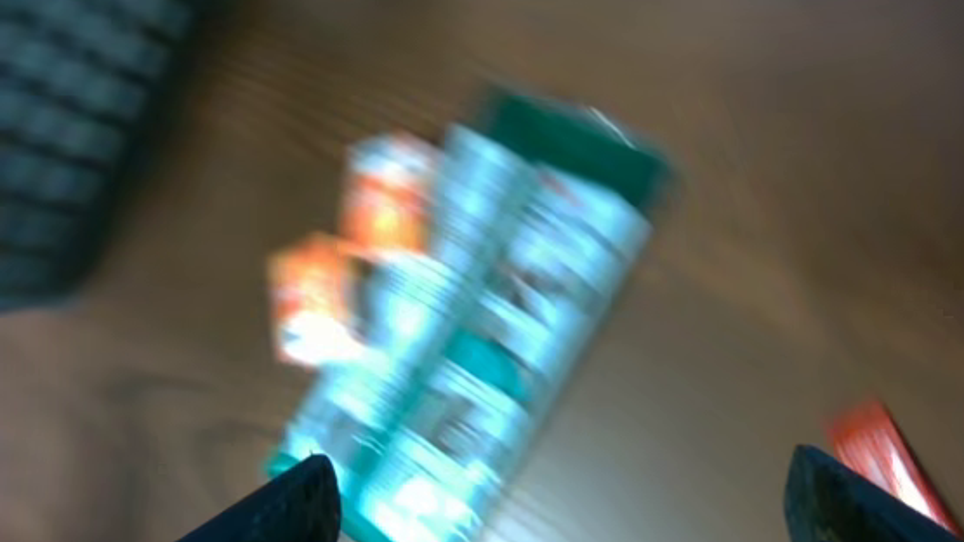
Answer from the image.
<question>Could you tell me how far to the left or right the package seen at [384, 221] is from the fingers in inches?</question>
<answer>4.1 left</answer>
<question>what depth is the package seen at [384, 221] at
[inches] Number only.</question>
<answer>13.7</answer>
